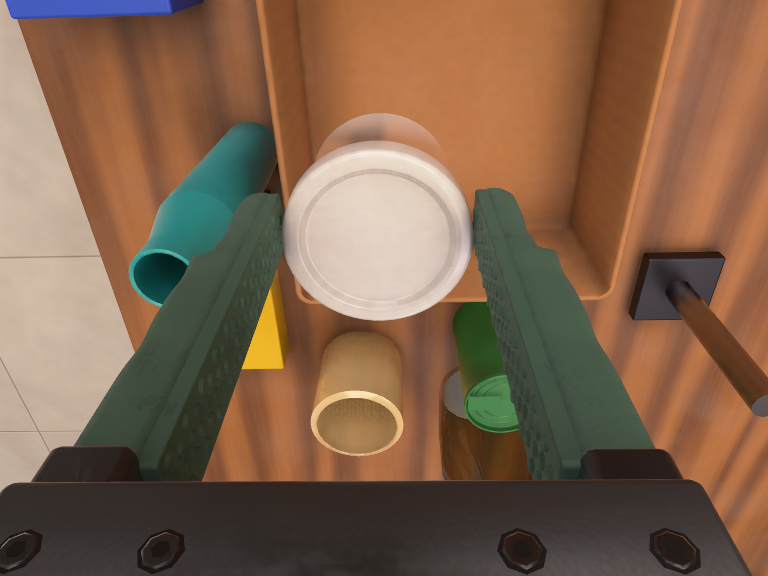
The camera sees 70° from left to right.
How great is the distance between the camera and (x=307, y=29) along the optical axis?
13.86 inches

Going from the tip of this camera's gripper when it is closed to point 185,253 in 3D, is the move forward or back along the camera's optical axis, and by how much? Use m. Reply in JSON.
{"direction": "forward", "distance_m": 0.077}

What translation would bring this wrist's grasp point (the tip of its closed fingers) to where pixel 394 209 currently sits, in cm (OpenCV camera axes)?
(0.5, -0.1, -1.0)

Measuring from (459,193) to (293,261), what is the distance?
0.173ft

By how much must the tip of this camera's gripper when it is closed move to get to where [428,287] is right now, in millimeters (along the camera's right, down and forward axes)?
(16, 22, 3)

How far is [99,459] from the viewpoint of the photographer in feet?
0.25

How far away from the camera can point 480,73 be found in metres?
0.36

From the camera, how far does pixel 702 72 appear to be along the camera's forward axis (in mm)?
366

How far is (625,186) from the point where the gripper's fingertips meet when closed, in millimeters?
207

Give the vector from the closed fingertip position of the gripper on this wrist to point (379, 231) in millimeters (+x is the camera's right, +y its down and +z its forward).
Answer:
(1, 5, -7)

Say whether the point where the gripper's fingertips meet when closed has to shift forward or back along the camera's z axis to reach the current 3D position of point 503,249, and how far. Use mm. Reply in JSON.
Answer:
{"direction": "back", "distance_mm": 37}

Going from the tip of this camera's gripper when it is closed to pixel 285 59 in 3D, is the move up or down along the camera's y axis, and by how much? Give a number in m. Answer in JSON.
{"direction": "up", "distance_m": 0.106}

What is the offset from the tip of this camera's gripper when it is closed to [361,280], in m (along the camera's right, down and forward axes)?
(-0.005, 0.019, 0.003)

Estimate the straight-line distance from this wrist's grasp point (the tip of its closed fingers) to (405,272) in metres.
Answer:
0.02

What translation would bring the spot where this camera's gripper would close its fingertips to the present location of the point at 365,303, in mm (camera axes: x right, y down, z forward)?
(-4, 27, 6)

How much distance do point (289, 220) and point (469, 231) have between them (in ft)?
0.17

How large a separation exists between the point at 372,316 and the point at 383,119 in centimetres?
6.5

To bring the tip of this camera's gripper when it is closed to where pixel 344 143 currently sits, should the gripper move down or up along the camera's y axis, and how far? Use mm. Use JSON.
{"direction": "up", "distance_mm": 23}

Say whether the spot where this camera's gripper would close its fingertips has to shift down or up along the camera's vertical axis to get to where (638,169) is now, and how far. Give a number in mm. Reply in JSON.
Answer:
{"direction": "up", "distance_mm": 43}

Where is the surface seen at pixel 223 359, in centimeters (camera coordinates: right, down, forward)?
(-3.2, 1.4, 10.9)
